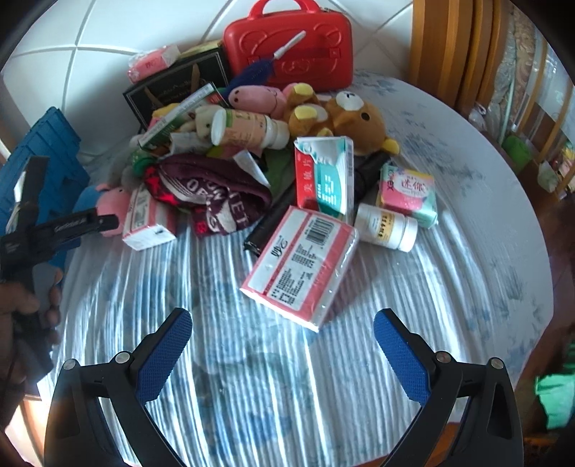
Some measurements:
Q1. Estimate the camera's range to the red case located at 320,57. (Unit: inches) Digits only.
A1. 14.6

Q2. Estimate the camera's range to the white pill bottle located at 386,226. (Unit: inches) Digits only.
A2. 10.0

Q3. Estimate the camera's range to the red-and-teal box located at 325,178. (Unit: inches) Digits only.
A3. 9.6

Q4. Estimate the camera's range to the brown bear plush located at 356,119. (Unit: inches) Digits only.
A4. 10.8

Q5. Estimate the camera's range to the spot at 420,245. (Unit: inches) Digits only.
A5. 11.0

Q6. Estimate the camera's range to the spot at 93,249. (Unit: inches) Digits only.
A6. 14.5

